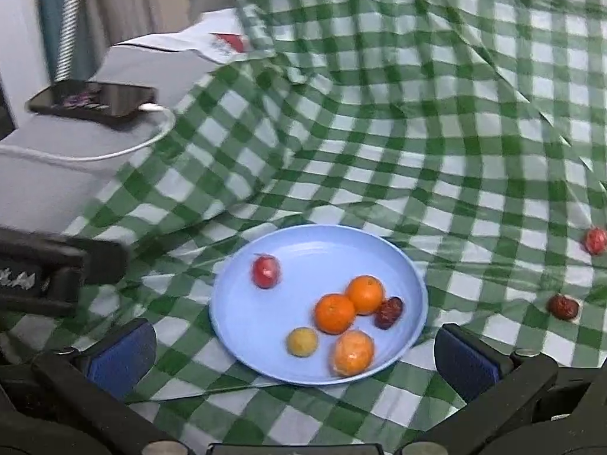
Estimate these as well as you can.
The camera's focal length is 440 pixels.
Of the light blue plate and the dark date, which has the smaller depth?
The dark date.
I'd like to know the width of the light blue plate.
20.0 cm.
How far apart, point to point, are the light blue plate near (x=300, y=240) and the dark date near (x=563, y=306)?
28.6 cm.
